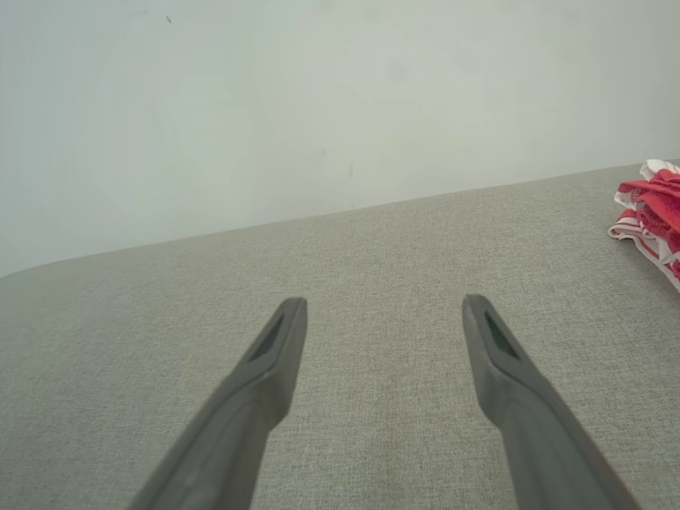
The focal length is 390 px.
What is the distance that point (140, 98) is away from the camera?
650 millimetres

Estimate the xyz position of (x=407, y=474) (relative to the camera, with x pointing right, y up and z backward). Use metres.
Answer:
(0.032, -0.106, -0.174)

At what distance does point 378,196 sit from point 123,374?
1.493 ft

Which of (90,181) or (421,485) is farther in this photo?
(90,181)

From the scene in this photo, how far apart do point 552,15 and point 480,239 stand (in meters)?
0.377

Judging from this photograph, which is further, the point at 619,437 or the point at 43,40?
the point at 43,40

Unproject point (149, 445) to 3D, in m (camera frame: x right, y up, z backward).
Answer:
(-0.112, -0.112, -0.234)

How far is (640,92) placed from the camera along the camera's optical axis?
1.664 ft

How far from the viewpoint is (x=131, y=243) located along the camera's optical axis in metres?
0.773

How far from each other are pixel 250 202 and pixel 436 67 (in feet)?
1.182

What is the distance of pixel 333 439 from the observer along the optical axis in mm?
201

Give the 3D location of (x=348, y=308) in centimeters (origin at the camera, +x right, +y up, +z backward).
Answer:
(0.7, -3.9, -28.8)

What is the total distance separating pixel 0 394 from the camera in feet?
1.020

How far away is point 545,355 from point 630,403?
0.049 metres

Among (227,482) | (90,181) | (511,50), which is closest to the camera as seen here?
(227,482)

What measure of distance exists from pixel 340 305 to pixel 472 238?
133 mm

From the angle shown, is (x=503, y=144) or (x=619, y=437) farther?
(x=503, y=144)

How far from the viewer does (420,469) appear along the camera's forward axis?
0.571 ft

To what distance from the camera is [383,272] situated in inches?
12.51

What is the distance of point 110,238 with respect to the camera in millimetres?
776

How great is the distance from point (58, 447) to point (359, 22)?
55.8cm

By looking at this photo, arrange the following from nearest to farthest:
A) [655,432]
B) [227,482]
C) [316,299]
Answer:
[227,482] < [655,432] < [316,299]

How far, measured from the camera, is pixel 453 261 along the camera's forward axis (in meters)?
0.305
